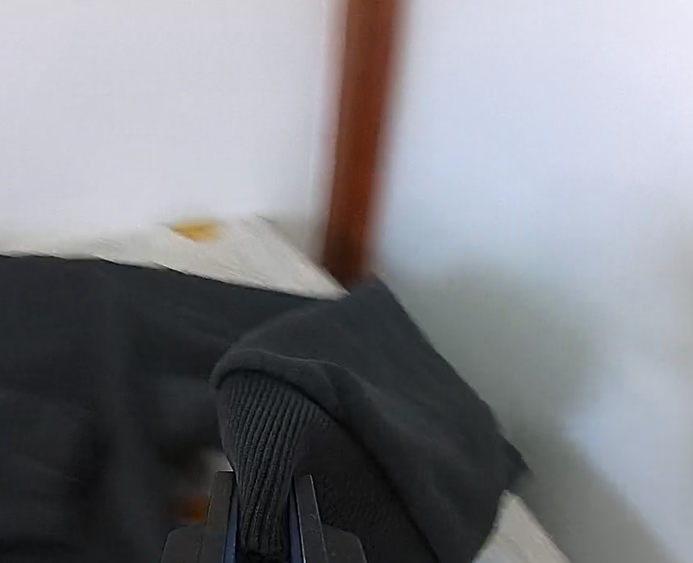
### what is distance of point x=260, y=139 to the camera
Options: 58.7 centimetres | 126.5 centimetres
58.7 centimetres

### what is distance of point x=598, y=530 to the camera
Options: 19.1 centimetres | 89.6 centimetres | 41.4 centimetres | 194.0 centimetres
41.4 centimetres

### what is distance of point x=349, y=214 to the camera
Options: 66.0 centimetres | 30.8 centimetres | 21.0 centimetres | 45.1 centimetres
66.0 centimetres

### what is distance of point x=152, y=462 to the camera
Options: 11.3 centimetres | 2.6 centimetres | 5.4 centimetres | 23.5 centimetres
23.5 centimetres

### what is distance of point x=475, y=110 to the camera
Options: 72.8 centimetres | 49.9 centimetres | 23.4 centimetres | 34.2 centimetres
49.9 centimetres

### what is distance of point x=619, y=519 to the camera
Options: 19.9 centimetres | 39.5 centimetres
39.5 centimetres

